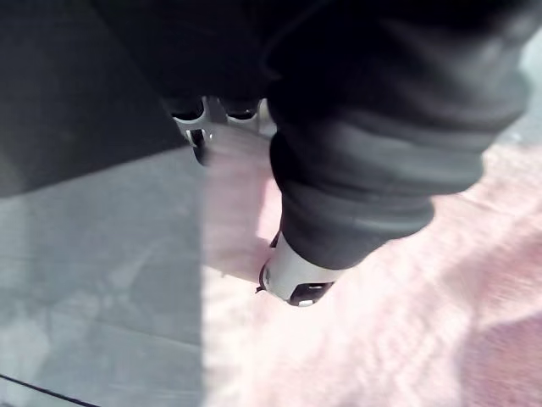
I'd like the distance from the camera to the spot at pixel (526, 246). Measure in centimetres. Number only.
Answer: 13.1
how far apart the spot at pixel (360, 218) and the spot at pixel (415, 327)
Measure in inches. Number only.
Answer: 4.5
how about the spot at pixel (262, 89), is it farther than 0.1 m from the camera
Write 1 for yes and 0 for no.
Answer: 0
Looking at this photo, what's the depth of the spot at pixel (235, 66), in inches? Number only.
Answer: 2.7
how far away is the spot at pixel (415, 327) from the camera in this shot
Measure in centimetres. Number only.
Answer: 14.2
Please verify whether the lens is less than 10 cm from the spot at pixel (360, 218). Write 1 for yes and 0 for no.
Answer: 1
